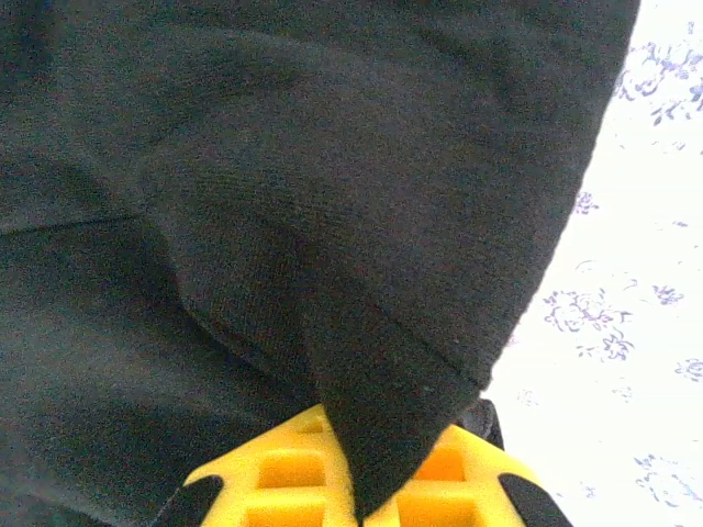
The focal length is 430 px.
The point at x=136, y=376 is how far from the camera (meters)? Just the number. 0.121
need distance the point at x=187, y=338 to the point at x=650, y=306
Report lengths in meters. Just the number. 0.191
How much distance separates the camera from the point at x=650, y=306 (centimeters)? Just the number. 18.9
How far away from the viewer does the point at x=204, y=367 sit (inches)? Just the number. 4.8
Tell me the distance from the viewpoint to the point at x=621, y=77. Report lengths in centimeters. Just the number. 18.5
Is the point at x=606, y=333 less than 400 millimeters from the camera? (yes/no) yes
